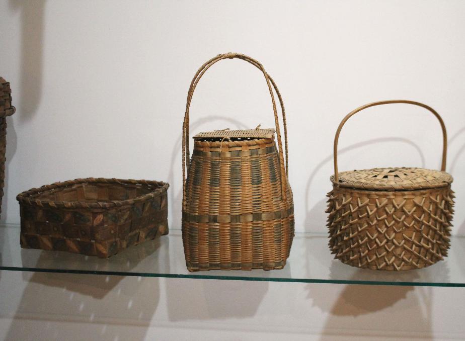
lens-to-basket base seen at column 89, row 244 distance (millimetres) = 1216
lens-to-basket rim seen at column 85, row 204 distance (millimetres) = 1202
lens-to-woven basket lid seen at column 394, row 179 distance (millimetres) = 1155
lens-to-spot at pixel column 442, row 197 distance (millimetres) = 1157
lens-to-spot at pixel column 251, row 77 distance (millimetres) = 1385
